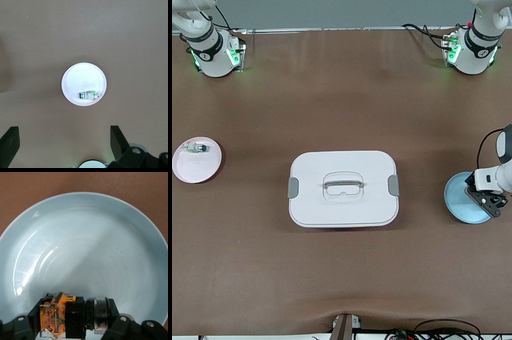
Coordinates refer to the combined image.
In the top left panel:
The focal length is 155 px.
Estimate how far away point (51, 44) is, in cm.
62.4
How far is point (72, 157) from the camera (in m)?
0.727
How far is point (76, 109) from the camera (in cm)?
67.7
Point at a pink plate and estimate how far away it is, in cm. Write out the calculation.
Location: (78, 80)
Opposite edges: (61, 84), (106, 84)
Apparent size = 106 - 61 = 45 px
Actual size ≈ 18.6 cm
Distance from the camera = focal length * actual size / apparent size = 155 * 18.6 / 45 = 64.1 cm
